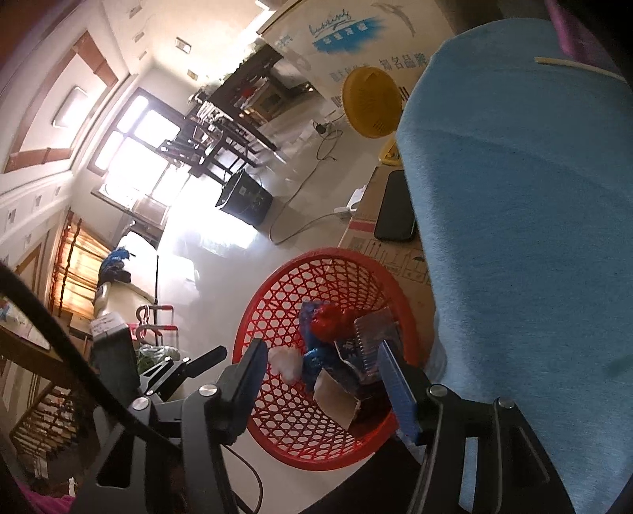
**Camera-to-point at column 150, row 213 range?**
Approximately 3.75m

**I want to know how far the point at column 275, row 445 is from the point at column 234, row 179.**
Approximately 1.56m

**The point at column 170, row 228 from the point at column 150, row 213, distance?**
Approximately 0.66m

